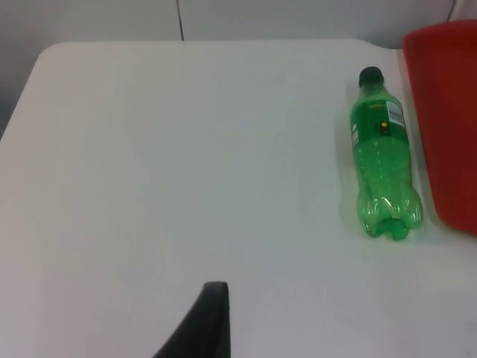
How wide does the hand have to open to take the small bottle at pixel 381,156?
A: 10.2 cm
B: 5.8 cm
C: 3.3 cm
B
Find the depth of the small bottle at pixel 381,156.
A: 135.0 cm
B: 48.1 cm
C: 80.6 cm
B
